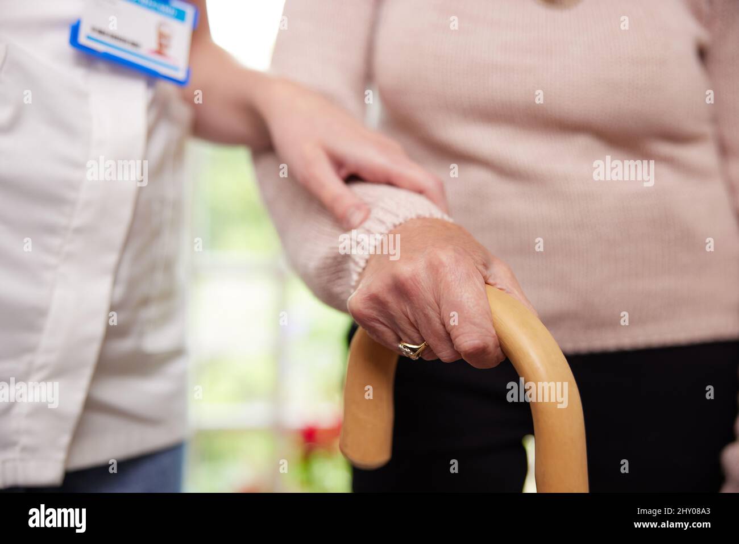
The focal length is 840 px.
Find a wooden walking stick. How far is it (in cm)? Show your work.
Location: (527, 365)
Edge pixels: (344, 391), (581, 405)
Apparent size = sqrt((581 - 344)**2 + (405 - 391)**2) = 237 px
Physical size ~ 12.5 cm
Depth = focal length * physical size / apparent size = 840 * 12.5 / 237 = 44.3 cm
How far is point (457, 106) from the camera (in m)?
0.608
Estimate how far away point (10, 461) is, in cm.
57.1
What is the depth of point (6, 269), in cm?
56.7
